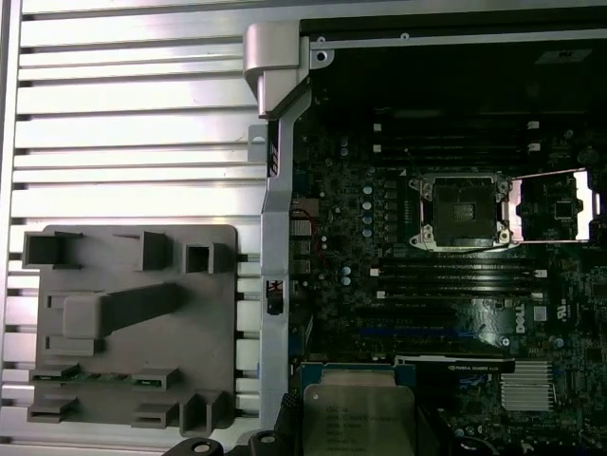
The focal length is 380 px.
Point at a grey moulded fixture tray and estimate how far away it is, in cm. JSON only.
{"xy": [137, 299], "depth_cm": 30.8}
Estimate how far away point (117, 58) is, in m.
0.41
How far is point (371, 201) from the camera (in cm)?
35.9
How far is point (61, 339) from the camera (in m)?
0.39
